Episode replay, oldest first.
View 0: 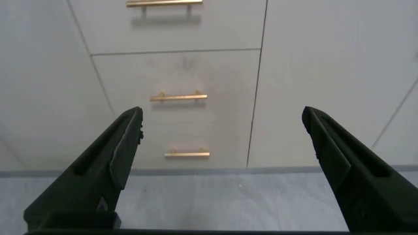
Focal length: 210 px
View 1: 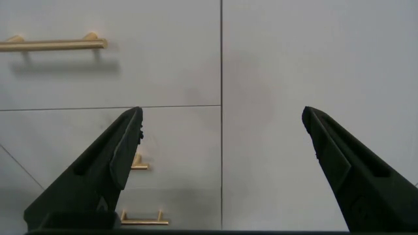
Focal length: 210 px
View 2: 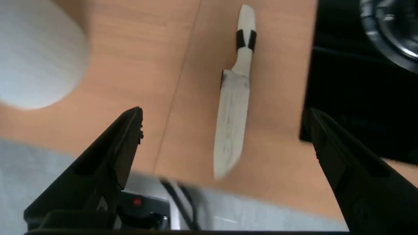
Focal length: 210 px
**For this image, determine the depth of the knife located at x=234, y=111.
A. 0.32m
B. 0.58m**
A

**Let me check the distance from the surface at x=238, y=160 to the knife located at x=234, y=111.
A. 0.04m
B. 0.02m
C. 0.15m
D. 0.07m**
D

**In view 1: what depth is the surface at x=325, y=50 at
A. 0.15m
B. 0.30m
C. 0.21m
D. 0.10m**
B

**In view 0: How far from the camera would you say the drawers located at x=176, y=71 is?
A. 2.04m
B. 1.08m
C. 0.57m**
C

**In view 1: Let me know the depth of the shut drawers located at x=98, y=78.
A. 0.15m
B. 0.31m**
B

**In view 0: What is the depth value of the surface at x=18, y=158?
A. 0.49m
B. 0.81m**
B

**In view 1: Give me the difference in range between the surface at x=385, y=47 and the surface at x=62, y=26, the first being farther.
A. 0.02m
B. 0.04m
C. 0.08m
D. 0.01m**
B

